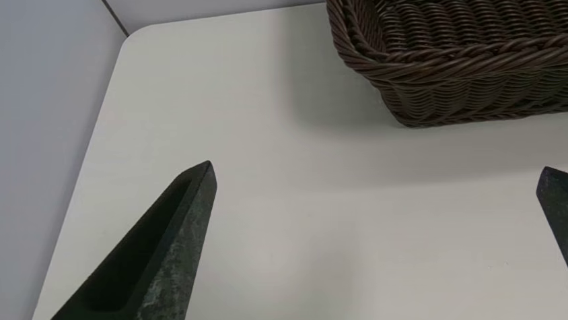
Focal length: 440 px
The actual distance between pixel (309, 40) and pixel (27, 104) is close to 0.230 metres.
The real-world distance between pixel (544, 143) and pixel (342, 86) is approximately 0.163 metres.
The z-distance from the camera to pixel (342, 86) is 0.365 metres.
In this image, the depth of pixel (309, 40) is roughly 0.404 metres.
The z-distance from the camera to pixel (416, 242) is 0.274 metres.
